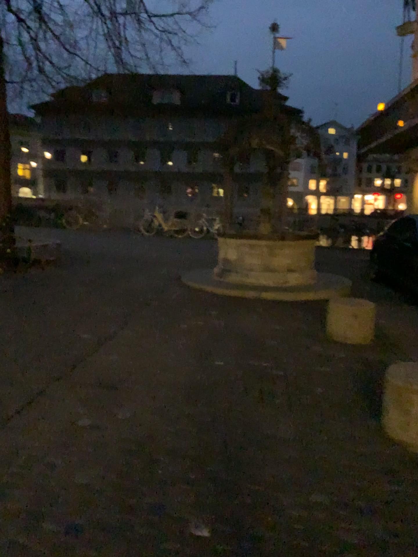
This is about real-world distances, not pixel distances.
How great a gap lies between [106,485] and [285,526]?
83 cm

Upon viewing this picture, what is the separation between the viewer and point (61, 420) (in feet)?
9.29

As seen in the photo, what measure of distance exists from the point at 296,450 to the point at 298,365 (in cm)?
150

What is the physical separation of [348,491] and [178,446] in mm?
912

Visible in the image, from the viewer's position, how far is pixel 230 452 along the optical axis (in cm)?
255

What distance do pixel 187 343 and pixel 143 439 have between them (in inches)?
76.0

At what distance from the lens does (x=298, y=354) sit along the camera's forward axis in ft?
14.4

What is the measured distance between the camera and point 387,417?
276cm

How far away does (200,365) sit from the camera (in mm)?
3963

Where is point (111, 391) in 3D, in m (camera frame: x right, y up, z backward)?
(-0.69, -0.84, -3.30)

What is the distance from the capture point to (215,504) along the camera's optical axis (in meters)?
2.08

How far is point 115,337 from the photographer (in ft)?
15.1

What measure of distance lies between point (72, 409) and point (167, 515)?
48.2 inches

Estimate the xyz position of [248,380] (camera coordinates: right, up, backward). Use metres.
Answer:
(0.31, -0.85, -3.66)

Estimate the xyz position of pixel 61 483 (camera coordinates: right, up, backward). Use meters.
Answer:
(-0.69, -0.99, -2.19)

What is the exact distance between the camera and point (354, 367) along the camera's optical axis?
4.08m

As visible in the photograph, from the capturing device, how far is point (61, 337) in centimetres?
449
